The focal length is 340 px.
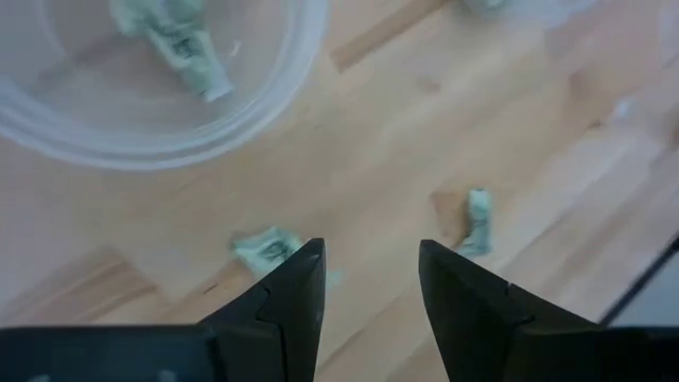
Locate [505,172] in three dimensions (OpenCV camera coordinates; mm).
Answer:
(110, -15, 231)

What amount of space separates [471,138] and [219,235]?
157 millimetres

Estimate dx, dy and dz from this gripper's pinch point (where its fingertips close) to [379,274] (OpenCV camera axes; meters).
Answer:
(0.012, 0.030, 0.099)

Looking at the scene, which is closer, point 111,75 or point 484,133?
point 111,75

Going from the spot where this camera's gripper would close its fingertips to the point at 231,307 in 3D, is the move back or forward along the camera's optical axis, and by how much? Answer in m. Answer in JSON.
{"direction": "back", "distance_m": 0.046}

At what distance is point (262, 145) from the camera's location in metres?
0.16

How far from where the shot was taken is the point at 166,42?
0.14m

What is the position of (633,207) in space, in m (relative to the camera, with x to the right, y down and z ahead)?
(0.262, 0.012, 0.306)

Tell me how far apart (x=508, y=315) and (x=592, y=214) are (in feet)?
0.93

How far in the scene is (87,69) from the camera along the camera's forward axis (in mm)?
129

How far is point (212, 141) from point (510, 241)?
0.22 meters

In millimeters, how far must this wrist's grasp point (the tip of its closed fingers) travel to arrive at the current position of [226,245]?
89

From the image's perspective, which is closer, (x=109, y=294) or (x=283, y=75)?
(x=283, y=75)

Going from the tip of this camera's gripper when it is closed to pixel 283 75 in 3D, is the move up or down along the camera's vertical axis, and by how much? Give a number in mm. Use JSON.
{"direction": "up", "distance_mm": 58}

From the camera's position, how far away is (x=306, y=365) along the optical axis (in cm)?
7.6

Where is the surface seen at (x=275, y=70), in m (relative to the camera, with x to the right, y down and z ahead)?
(-0.031, -0.057, 0.159)

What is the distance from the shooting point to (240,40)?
14.9 centimetres

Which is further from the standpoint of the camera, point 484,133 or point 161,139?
point 484,133

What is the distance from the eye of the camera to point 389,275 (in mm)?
212

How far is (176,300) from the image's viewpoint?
165mm

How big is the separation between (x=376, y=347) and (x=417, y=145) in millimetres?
131

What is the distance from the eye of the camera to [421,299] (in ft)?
0.75

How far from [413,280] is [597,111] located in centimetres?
19.1

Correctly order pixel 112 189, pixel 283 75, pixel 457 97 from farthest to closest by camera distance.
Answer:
pixel 457 97
pixel 112 189
pixel 283 75

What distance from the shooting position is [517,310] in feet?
0.20

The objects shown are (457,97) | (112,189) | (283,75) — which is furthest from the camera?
(457,97)
